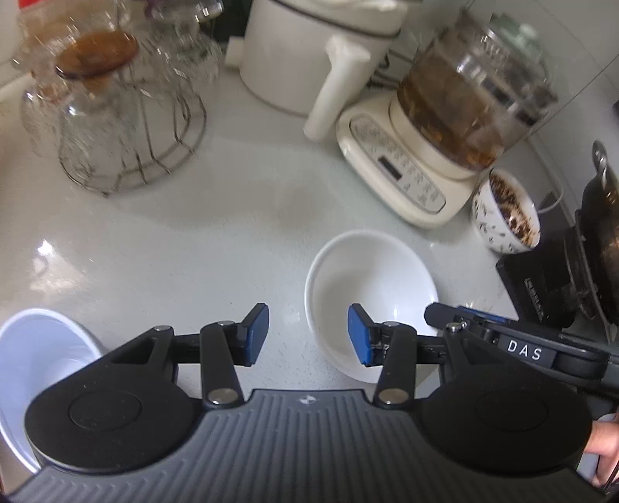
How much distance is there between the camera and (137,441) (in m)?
0.039

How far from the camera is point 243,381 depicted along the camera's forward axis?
20.1 centimetres

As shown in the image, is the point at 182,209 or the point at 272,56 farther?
the point at 272,56

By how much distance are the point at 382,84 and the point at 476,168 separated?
0.202 m

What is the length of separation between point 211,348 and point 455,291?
300 mm

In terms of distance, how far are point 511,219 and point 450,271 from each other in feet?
0.552

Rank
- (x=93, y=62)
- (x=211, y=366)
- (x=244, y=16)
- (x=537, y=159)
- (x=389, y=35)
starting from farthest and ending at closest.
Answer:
(x=537, y=159) → (x=244, y=16) → (x=389, y=35) → (x=93, y=62) → (x=211, y=366)

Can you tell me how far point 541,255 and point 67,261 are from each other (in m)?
0.655

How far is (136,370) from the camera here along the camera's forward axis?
61 mm

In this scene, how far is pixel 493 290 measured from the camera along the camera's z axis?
330 mm

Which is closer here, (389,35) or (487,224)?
(389,35)

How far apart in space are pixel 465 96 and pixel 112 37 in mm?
314

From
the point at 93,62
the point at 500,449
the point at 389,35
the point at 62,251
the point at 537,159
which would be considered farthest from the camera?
the point at 537,159

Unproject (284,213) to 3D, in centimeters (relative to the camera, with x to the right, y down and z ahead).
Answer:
(-2.2, -2.7, 26.9)

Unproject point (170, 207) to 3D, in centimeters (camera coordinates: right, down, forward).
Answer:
(-12.2, -3.1, 23.4)

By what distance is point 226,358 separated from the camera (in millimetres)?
77

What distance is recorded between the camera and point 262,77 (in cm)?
28.9

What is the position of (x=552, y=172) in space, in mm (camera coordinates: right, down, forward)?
(682, -197, 579)

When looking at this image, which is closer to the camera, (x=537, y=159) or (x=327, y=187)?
(x=327, y=187)

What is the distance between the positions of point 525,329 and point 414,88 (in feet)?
0.883

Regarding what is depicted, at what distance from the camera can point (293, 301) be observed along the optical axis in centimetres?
24.0

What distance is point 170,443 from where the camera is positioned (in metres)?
0.041

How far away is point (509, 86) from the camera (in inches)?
7.99
